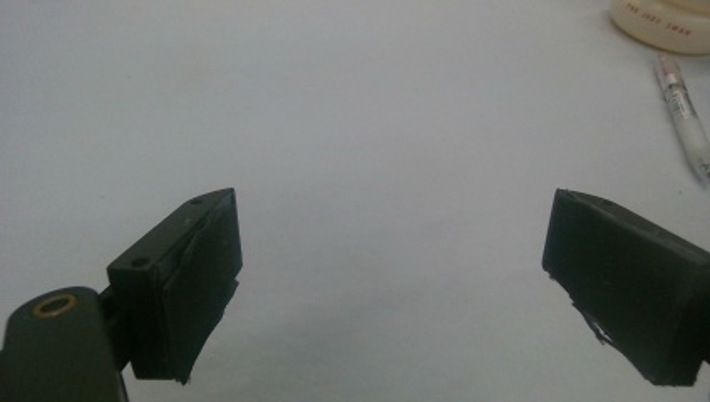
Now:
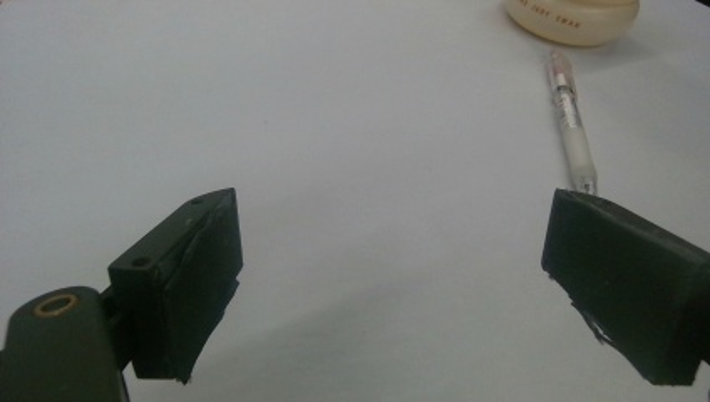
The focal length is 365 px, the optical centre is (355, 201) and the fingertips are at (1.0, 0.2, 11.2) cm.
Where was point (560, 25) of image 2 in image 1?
[670, 32]
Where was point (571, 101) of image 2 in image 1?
[685, 96]
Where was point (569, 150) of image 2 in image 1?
[684, 137]
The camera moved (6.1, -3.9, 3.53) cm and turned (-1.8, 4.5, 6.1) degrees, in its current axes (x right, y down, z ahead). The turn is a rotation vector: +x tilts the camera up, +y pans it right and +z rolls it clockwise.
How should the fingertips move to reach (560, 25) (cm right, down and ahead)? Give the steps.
Same point in image 1: (670, 32)
Lens distortion: small
Without the rotation = (670, 32) rotated by (1.8, -4.5, -6.1) degrees = (609, -1)
Disparity in x = 609 − 560 = 49 px
Pixels from centre = 609 − 355 = 254 px
Depth = (focal length × move right − pixels from centre × move ahead) ÷ disparity = (365 × 6.1 − 254 × 3.53) ÷ 49 = (2226.5 − 896.62) ÷ 49 = 1329.88 ÷ 49 = 27.1 cm
Right of the camera ≈ 15.4 cm
Down from the camera ≈ -13.2 cm
Offset = (right, down, depth) − fingertips = (15.4, -13.2, 27.1) − (1.0, 0.2, 11.2) = (14.4, -13.4, 15.9) cm
Between the fingers? no
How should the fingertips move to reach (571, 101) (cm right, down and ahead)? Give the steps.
Same point in image 1: (685, 96)
Lens distortion: small
Without the rotation = (685, 96) rotated by (1.8, -4.5, -6.1) degrees = (627, 59)
Disparity in x = 627 − 571 = 56 px
Pixels from centre = 627 − 355 = 272 px
Depth = (focal length × move right − pixels from centre × move ahead) ÷ disparity = (365 × 6.1 − 272 × 3.53) ÷ 56 = (2226.5 − 960.16) ÷ 56 = 1266.34 ÷ 56 = 22.6 cm
Right of the camera ≈ 13.5 cm
Down from the camera ≈ -6.3 cm
Offset = (right, down, depth) − fingertips = (13.5, -6.3, 22.6) − (1.0, 0.2, 11.2) = (12.5, -6.5, 11.4) cm
Between the fingers? no
